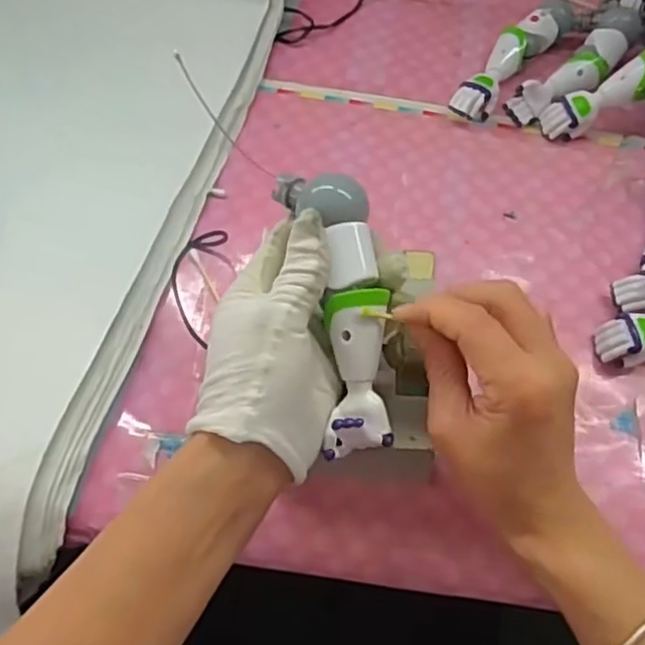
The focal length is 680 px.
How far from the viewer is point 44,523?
389 mm

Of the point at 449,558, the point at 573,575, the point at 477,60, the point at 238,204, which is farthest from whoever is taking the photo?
the point at 477,60

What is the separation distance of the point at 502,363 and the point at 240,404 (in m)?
0.11

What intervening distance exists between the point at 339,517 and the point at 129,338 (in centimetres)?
17.1

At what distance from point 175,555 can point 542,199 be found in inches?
13.50

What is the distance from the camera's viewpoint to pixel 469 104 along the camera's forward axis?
51.1 cm

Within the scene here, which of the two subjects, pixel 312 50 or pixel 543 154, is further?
pixel 312 50

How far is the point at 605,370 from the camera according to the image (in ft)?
1.35

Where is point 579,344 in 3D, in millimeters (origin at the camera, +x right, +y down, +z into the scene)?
(164, 14, 423)

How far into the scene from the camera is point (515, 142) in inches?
20.13

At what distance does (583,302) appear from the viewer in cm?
43.5

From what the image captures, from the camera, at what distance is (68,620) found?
0.28 meters

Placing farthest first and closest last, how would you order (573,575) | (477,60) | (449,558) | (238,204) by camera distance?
1. (477,60)
2. (238,204)
3. (449,558)
4. (573,575)

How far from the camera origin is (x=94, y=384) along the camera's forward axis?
41.8cm

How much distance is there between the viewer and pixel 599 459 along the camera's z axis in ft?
1.27

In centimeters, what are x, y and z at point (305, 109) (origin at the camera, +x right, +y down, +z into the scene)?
(-1.2, -17.0, 54.2)

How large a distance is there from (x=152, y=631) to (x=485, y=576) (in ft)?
0.56

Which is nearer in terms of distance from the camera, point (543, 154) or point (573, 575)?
point (573, 575)

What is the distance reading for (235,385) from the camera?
30.2cm

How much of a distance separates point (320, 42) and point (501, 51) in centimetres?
15.5

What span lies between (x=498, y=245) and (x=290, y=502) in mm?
222

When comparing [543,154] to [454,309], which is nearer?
[454,309]

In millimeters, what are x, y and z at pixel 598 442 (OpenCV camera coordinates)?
(163, 71, 391)
